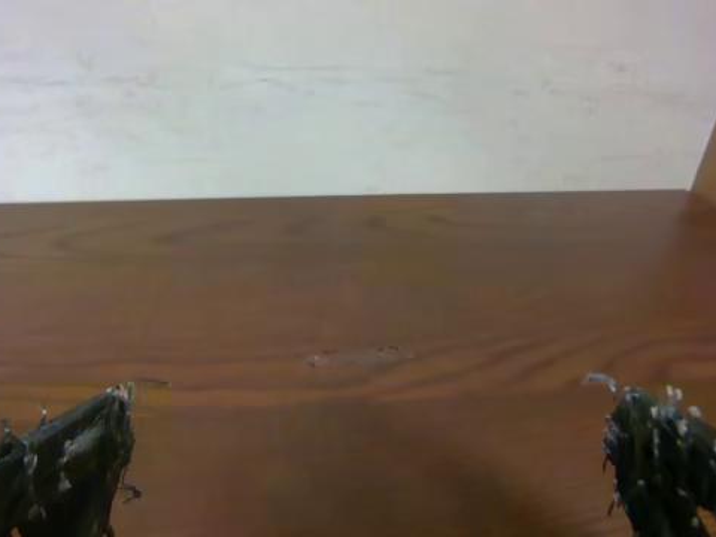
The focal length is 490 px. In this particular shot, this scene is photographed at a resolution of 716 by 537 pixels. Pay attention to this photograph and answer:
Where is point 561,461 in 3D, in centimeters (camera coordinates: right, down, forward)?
(12.3, 11.7, 29.2)

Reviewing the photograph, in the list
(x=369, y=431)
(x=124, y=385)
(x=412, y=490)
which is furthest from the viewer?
(x=124, y=385)

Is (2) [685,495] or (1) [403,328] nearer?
(2) [685,495]

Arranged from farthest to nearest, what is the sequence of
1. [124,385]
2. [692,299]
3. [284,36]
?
[284,36] > [692,299] > [124,385]

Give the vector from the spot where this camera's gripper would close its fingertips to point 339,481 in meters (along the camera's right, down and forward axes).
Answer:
(-0.010, 0.087, 0.182)

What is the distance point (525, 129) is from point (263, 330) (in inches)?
17.11

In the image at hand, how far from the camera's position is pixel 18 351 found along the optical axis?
0.365 meters

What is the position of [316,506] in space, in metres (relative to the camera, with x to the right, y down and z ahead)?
(-0.022, 0.130, 0.263)

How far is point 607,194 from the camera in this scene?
66.6 cm

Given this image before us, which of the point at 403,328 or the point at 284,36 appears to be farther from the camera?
the point at 284,36

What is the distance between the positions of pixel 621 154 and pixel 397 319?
451mm

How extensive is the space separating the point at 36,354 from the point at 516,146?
1.866 ft

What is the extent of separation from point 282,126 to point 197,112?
0.099m

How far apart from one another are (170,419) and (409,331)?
189mm

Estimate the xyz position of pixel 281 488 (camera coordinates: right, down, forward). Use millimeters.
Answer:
(-43, 124, 272)

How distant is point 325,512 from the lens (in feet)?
0.855

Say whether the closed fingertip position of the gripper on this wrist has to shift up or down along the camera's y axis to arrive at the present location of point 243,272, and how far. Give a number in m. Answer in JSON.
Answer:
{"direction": "up", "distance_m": 0.031}

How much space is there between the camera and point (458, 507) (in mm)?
264

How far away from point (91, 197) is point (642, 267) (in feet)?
2.099

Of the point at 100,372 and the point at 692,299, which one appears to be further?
the point at 692,299

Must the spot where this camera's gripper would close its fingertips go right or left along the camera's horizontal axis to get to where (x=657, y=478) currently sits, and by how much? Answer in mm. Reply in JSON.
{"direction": "right", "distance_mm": 51}

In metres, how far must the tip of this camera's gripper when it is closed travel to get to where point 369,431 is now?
0.224

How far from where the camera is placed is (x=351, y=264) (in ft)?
1.588

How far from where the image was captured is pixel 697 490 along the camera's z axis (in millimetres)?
73

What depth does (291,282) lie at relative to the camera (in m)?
0.454

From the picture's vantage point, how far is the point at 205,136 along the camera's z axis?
575 millimetres

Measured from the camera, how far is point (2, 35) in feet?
1.641
